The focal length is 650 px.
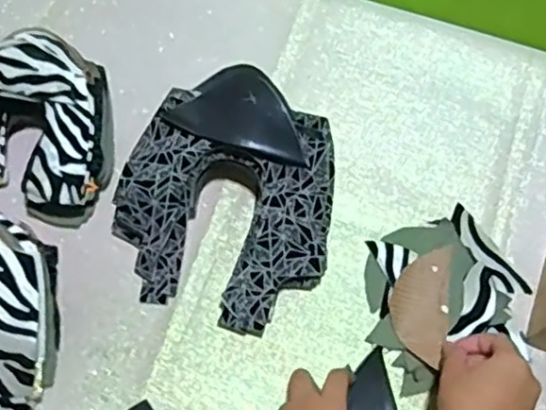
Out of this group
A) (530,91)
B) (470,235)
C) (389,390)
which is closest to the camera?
(389,390)

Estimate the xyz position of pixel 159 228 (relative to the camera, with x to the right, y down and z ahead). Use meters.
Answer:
(-0.104, 0.021, 0.589)

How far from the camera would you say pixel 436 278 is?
1.942 ft

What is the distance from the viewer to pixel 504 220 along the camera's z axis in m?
0.64

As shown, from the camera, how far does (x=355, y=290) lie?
604 millimetres

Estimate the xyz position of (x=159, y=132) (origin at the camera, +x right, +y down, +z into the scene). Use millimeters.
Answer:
(-101, -65, 577)

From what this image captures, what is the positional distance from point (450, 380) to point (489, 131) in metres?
0.29

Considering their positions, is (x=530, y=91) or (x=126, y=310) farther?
(x=530, y=91)

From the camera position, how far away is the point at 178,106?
0.58m

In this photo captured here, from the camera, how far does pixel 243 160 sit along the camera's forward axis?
0.58 m

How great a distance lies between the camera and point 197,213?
637mm

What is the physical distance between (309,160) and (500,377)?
23.0 centimetres

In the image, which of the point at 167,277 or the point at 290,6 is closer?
the point at 167,277

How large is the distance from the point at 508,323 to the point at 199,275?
11.16 inches

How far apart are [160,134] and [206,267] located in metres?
0.13

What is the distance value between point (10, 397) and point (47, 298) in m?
0.09

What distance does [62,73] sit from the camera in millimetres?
595

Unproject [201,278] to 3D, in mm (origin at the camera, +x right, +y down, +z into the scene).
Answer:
(-67, 69, 606)

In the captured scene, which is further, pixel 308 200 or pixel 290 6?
pixel 290 6

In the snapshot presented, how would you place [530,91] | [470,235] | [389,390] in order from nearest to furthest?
[389,390], [470,235], [530,91]

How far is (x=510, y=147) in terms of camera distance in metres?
0.68

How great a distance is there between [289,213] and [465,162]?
0.20 m

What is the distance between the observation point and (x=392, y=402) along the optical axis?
1.834 feet
